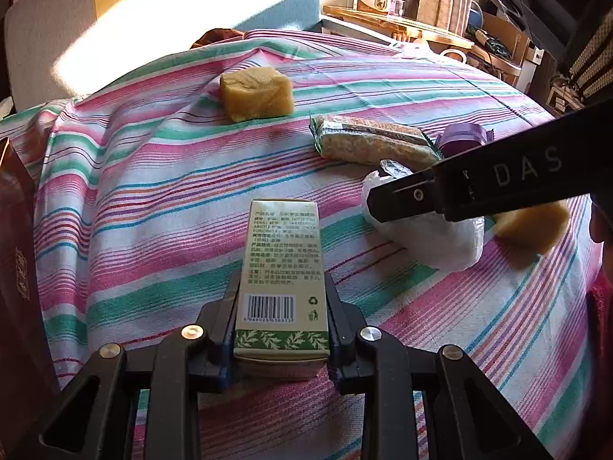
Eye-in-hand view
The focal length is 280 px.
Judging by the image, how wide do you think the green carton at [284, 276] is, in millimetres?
29
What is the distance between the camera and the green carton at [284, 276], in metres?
0.096
